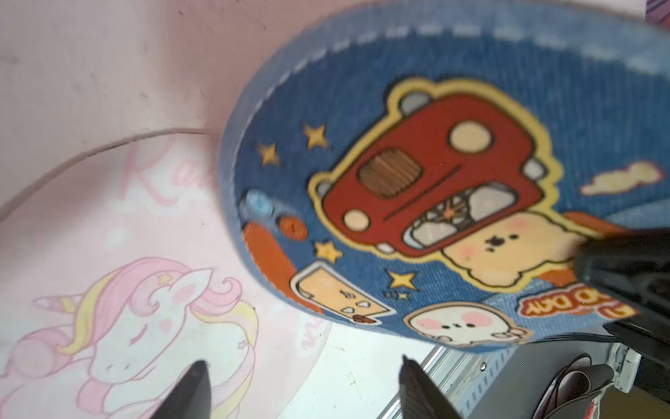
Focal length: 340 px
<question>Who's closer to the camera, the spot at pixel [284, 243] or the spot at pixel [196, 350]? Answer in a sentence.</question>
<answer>Comparing the spot at pixel [284, 243] and the spot at pixel [196, 350], the smaller distance from the camera belongs to the spot at pixel [284, 243].</answer>
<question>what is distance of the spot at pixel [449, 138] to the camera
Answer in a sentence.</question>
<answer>Measured from the camera, the spot at pixel [449, 138] is 7.8 centimeters away.</answer>
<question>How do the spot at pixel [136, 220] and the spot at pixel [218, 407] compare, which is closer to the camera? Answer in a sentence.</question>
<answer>From the camera's viewpoint, the closer of the spot at pixel [136, 220] and the spot at pixel [218, 407] is the spot at pixel [136, 220].</answer>
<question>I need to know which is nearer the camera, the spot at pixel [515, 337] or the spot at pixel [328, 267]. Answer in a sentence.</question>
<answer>Between the spot at pixel [328, 267] and the spot at pixel [515, 337], the nearer to the camera turns out to be the spot at pixel [328, 267].</answer>
